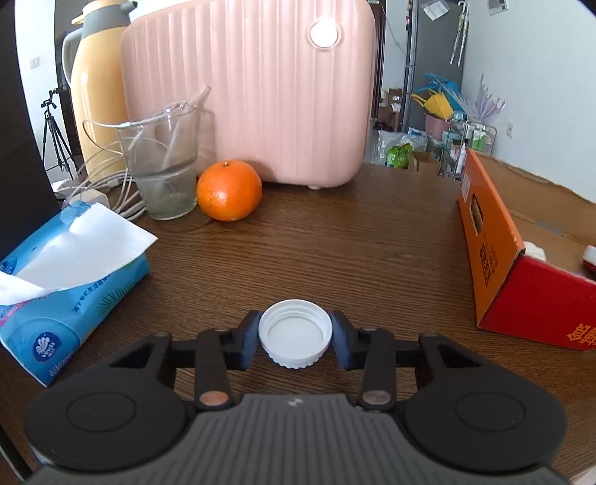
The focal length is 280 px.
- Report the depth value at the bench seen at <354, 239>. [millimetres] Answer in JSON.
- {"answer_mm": 246}
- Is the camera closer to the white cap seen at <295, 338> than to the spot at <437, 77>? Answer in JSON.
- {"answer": true}
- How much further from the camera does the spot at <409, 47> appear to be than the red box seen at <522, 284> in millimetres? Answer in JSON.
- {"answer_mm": 1875}
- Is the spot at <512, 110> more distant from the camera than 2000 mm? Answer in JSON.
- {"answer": false}
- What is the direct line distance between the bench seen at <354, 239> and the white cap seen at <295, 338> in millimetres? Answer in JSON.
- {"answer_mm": 131}
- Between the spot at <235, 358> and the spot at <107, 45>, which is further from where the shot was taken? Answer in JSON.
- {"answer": "spot at <107, 45>"}
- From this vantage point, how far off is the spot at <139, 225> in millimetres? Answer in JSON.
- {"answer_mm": 261}
